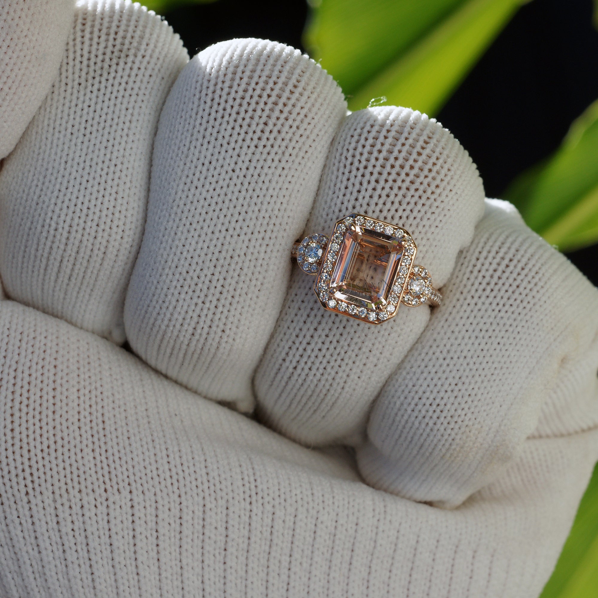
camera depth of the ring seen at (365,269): 10.7 centimeters.
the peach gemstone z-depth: 10.7 centimeters.
